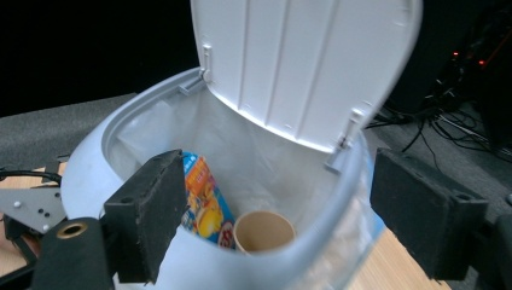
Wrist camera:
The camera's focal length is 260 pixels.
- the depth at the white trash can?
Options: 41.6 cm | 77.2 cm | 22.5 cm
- 22.5 cm
